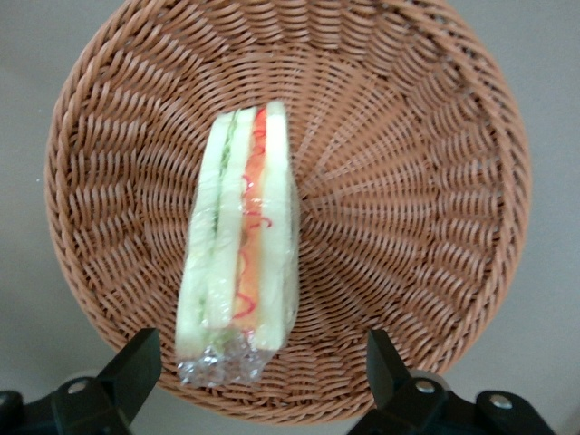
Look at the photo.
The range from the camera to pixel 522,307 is 27 cm.
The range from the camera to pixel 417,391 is 10 cm.
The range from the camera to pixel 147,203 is 26 cm.
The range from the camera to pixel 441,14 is 18 cm.
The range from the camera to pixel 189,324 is 15 cm.
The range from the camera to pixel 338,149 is 24 cm.
